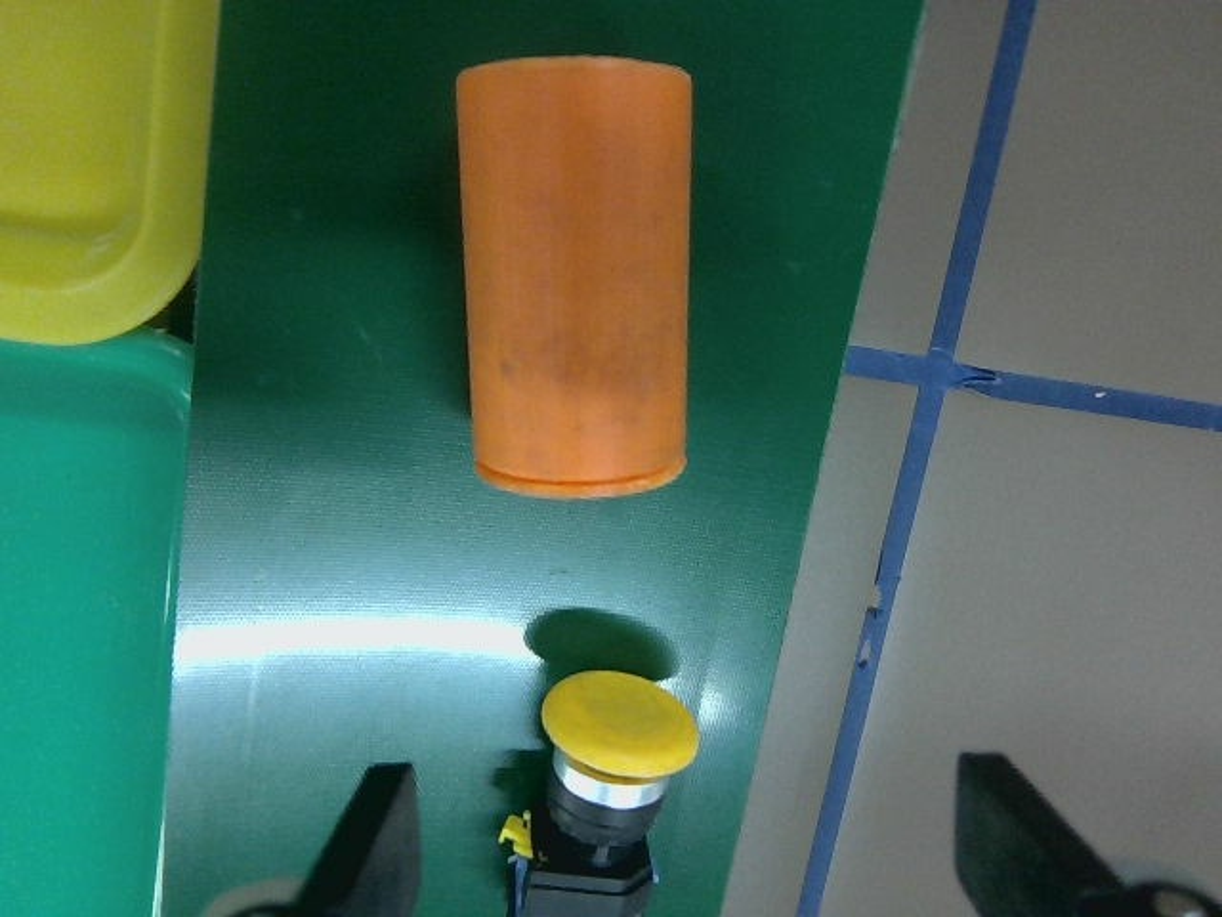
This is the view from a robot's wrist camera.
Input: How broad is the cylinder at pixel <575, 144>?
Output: The cylinder at pixel <575, 144>: about 1.7 in.
